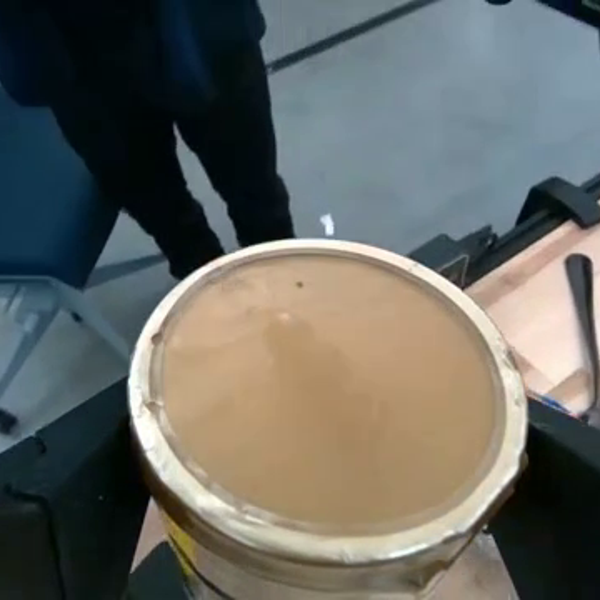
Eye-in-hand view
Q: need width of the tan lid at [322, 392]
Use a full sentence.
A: The real width of the tan lid at [322, 392] is roughly 2.3 inches.
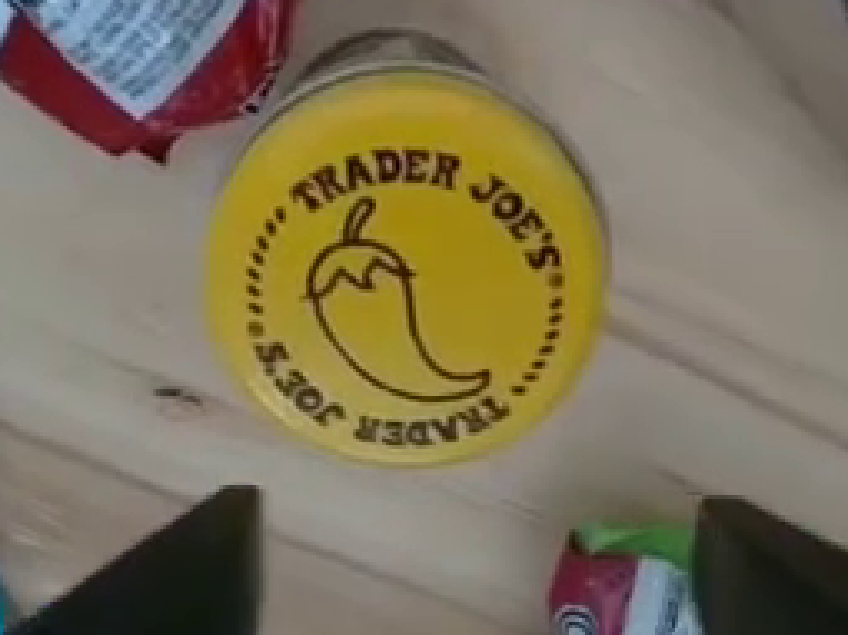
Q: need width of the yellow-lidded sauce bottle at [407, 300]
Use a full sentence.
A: The real width of the yellow-lidded sauce bottle at [407, 300] is roughly 1.9 inches.
